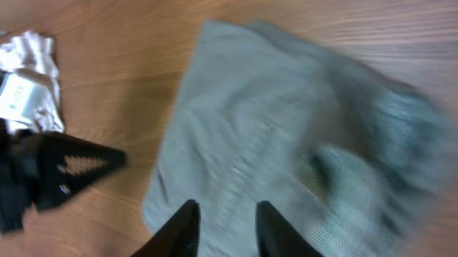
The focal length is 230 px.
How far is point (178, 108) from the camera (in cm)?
33.7
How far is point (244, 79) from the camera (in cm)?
27.9
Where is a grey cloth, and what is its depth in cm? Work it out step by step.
Pixel: (301, 133)
Edges: (173, 116), (421, 214)
Size in the image = √((421 − 173)² + (214 − 116)²) = 267 px
Physical size ≈ 29.9 cm
Distance from the camera = focal length × physical size ÷ size in the image = 230 × 29.9 ÷ 267 = 25.8 cm
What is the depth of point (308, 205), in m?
0.247
